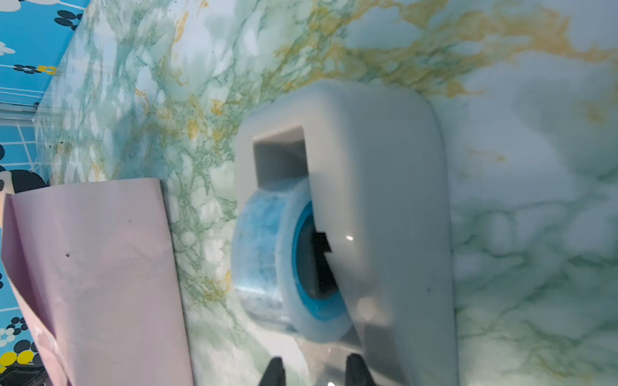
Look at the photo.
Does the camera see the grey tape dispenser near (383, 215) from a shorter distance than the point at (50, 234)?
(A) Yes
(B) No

(A) Yes

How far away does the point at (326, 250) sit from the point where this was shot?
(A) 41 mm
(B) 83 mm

(B) 83 mm

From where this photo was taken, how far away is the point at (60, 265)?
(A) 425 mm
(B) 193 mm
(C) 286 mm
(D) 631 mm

(B) 193 mm

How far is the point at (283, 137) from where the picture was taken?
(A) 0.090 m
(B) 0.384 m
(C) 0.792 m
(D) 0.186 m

(A) 0.090 m

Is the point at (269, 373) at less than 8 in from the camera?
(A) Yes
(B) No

(A) Yes

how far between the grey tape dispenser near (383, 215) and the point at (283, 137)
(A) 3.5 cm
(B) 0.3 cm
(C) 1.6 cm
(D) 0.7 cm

(A) 3.5 cm

